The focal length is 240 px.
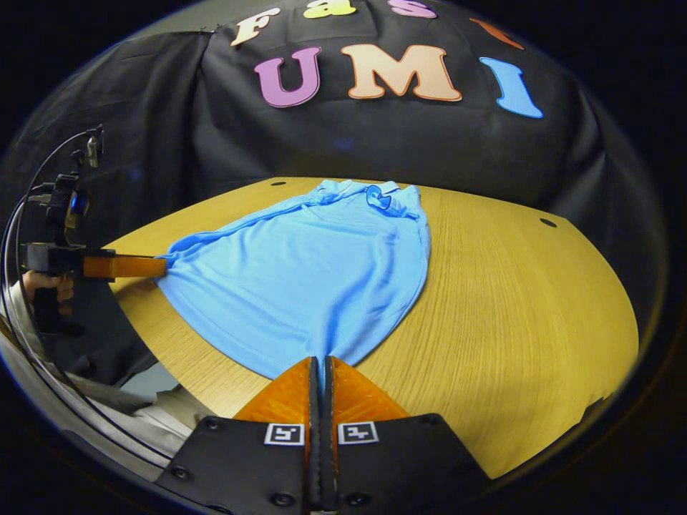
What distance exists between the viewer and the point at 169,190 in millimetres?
699

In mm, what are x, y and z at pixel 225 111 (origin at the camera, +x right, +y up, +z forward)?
(-485, 729, 697)

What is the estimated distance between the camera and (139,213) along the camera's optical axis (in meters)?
0.654

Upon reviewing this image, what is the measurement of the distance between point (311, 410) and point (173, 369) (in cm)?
13.9

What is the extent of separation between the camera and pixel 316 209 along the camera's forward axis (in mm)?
442

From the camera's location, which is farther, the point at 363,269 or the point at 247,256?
the point at 247,256

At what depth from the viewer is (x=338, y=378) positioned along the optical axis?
0.112 m

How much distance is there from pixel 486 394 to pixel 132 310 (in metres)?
0.374

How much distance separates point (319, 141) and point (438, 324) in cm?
77.0

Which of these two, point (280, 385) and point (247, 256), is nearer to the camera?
point (280, 385)

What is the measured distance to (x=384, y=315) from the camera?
0.195 m

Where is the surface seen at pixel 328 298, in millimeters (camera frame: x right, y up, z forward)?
(-14, -44, 215)

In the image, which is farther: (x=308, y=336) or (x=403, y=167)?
(x=403, y=167)

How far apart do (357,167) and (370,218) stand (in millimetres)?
438

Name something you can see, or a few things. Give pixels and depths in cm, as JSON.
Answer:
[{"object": "shirt", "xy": [313, 280], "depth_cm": 24.5}]

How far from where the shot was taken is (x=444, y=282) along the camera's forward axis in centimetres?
23.3

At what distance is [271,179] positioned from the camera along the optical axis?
2.674 feet

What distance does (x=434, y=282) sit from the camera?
0.763ft
